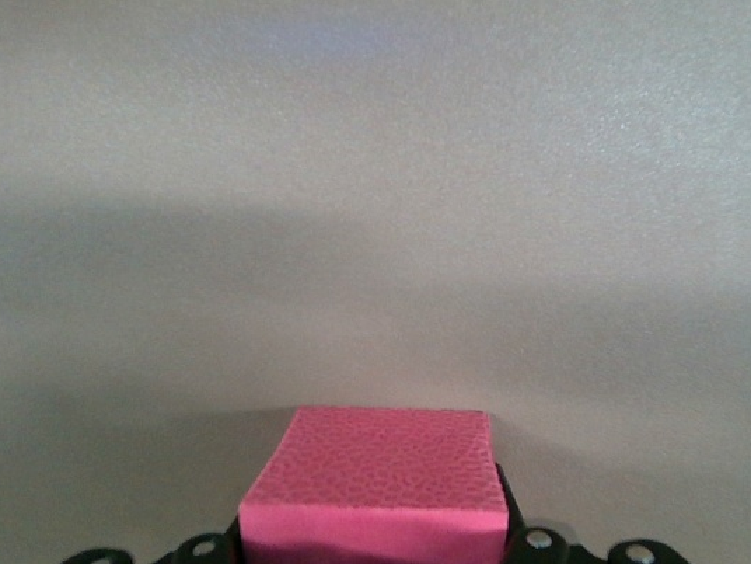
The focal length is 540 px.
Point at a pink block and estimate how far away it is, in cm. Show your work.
Position in the image: (373, 517)
Edge pixels: (240, 515), (506, 515)
Size in pixels = 506 - 240 = 266 px
Physical size ~ 5.5 cm
Distance = focal length * physical size / size in pixels = 540 * 5.5 / 266 = 11.2 cm
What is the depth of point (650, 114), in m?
0.156
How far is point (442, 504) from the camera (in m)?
0.114
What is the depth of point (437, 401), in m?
0.171
